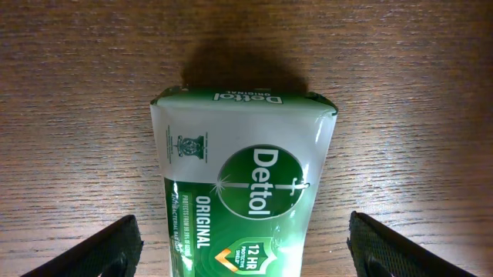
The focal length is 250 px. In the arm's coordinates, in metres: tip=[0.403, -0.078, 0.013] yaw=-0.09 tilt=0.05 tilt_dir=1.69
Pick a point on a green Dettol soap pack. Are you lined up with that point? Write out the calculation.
Green Dettol soap pack: at (242, 191)
Spot straight below the gripper: (244, 227)
Gap right in the image ~ -0.001 m
Gap up in the image ~ 0.021 m
Image right, in the arm's axes = (cos(yaw), sin(yaw)) = (cos(-0.09), sin(-0.09)) = (0.996, -0.090)
Image up, in the arm's axes = (-sin(yaw), cos(yaw)) = (0.090, 0.996)
Move = gap right * image right + gap up * image up = -0.001 * (0.996, -0.090) + 0.021 * (0.090, 0.996) = (0.001, 0.021) m
Target = tip + move = (0.403, -0.078) + (0.001, 0.021) = (0.404, -0.057) m
Distance to move = sqrt(0.001**2 + 0.021**2) = 0.021 m
Lined up (within 0.02 m)? 0.021 >= 0.02, so no
